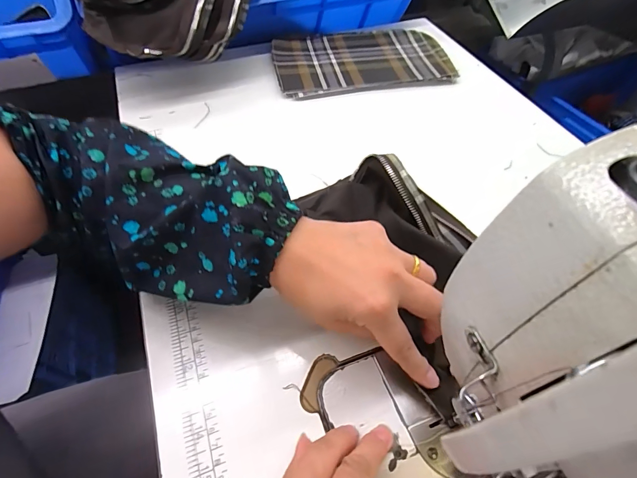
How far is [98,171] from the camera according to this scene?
25.7cm

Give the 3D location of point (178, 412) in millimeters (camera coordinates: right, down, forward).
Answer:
(-101, 125, 256)

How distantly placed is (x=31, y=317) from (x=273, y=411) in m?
0.635

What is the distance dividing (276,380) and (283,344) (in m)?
0.028

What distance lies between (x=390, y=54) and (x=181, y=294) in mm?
488

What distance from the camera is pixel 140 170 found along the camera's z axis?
256mm

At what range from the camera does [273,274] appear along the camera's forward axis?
247mm

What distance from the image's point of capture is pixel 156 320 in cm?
29.8

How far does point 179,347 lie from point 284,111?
34.4cm

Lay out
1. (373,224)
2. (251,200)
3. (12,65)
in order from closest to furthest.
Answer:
(251,200), (373,224), (12,65)

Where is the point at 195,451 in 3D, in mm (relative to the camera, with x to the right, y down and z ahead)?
(-84, 145, 243)

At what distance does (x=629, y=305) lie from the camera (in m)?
0.082

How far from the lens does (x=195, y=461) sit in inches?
9.44

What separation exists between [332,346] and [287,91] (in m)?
0.354

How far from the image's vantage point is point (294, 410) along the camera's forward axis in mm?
261

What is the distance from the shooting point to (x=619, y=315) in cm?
8.4

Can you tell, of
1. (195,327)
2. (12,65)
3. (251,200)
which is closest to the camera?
(251,200)

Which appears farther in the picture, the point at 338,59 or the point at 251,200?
the point at 338,59

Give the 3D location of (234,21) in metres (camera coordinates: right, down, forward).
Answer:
(-0.108, -0.283, 0.462)

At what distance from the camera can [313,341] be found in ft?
0.955

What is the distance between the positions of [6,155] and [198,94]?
0.919 ft

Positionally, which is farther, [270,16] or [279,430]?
[270,16]
